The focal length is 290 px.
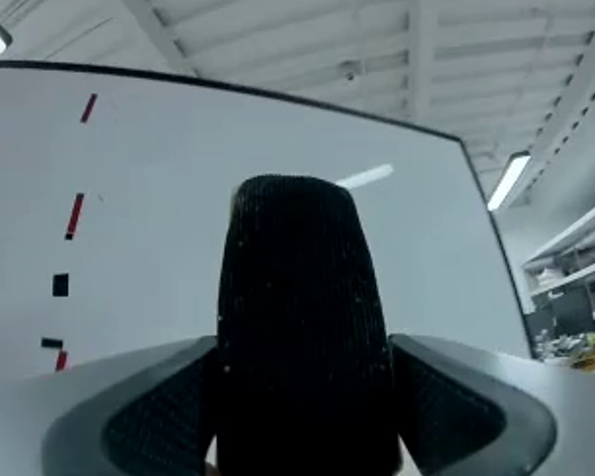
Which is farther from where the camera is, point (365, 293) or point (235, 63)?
point (235, 63)

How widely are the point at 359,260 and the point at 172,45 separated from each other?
1.951 m

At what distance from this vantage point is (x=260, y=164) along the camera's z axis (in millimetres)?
464

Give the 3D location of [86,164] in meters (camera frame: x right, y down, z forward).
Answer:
(-0.307, -0.098, 0.368)

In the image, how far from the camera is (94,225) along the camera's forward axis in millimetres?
345

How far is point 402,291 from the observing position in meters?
0.459

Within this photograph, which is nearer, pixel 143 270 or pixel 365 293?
pixel 365 293

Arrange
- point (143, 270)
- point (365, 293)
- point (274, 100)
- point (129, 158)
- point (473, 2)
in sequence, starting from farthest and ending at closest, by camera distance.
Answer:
point (473, 2), point (274, 100), point (129, 158), point (143, 270), point (365, 293)

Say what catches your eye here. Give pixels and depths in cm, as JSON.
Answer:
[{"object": "block", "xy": [305, 318], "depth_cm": 9.9}]

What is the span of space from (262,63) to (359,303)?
202.5 centimetres

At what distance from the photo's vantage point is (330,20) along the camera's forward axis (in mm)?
1456

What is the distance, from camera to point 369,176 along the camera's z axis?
53.4 cm

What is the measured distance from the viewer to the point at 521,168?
2335 mm

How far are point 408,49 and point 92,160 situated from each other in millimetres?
2012

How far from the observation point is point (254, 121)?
0.495 meters

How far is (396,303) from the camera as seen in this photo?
1.471 ft

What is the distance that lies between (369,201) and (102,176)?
1.409 feet

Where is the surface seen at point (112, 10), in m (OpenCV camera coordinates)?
(-0.952, -1.111, 1.078)
